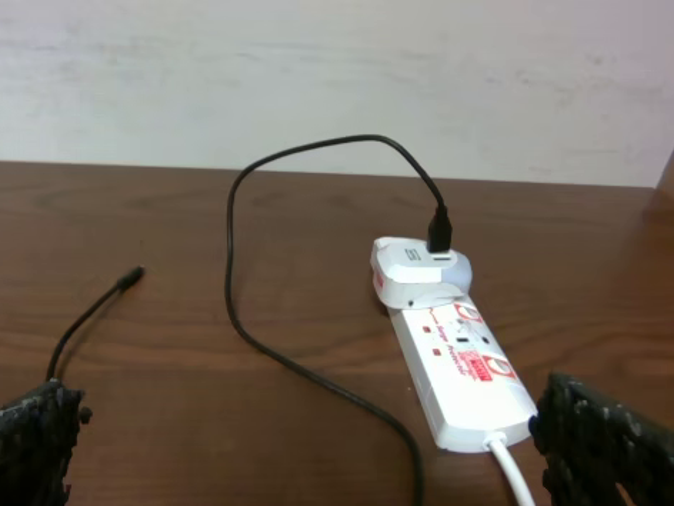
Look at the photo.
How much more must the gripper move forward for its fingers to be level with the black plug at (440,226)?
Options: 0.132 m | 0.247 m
0.247 m
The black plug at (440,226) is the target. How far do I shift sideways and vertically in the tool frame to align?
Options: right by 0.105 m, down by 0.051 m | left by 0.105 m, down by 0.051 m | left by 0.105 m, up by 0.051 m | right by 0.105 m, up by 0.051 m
right by 0.105 m, down by 0.051 m
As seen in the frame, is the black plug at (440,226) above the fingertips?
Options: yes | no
yes
